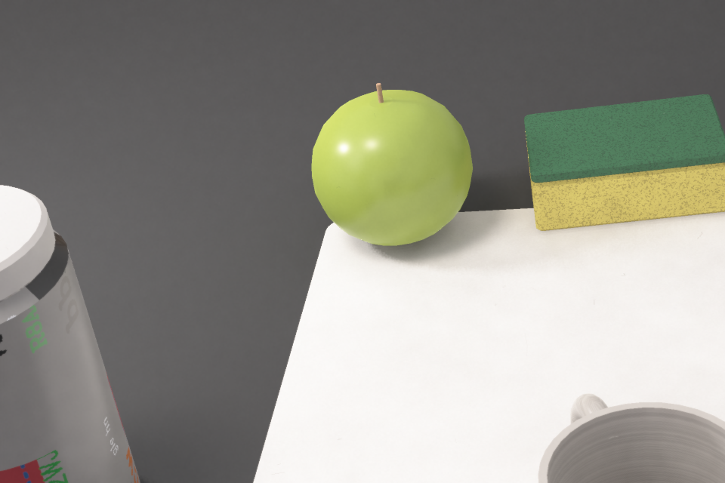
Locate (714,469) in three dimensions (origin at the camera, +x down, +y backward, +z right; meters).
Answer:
(0.080, -0.512, 0.123)

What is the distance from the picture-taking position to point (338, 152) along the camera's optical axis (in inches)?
28.89

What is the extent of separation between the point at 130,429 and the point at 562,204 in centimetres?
24.7

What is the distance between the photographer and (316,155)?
75.1cm

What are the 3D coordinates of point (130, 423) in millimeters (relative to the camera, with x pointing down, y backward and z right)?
(85, -681, -109)

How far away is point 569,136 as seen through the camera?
77.0cm

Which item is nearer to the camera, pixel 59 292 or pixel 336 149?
pixel 59 292

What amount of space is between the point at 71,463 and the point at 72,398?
2.8cm

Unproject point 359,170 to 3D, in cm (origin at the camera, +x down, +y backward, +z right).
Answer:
(-3.5, -72.7, -0.1)

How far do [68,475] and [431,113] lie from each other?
0.896ft

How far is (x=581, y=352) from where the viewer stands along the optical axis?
673mm

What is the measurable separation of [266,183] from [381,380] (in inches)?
8.34

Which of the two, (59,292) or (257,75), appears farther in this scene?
(257,75)

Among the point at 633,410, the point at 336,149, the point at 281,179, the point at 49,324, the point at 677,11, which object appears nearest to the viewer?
the point at 633,410

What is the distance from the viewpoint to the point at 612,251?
73.8cm

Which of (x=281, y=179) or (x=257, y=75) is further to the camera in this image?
(x=257, y=75)

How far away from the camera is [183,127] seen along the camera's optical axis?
930mm

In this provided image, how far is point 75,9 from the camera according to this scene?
1126mm

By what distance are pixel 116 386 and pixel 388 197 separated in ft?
0.533

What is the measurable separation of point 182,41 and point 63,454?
52.5 centimetres

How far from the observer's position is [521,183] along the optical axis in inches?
31.87

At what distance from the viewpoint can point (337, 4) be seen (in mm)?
1057

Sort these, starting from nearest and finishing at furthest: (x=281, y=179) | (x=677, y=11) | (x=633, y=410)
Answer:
(x=633, y=410) < (x=281, y=179) < (x=677, y=11)
